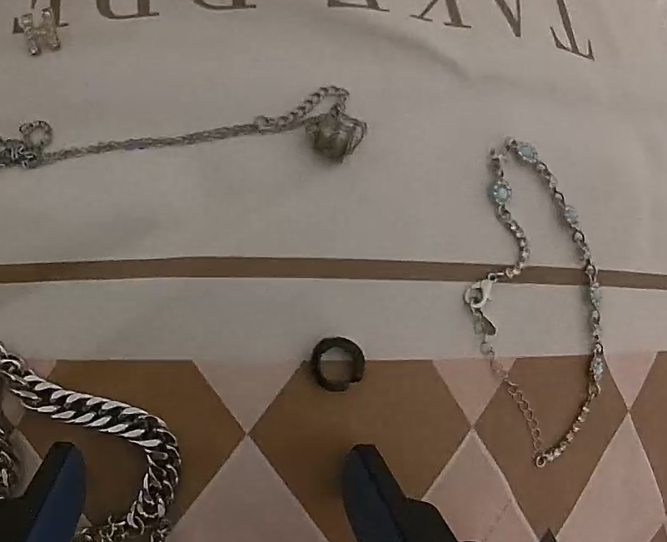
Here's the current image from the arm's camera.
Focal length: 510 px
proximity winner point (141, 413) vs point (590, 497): point (141, 413)
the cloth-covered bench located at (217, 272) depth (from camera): 12.1 cm
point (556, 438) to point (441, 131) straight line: 9.2 cm
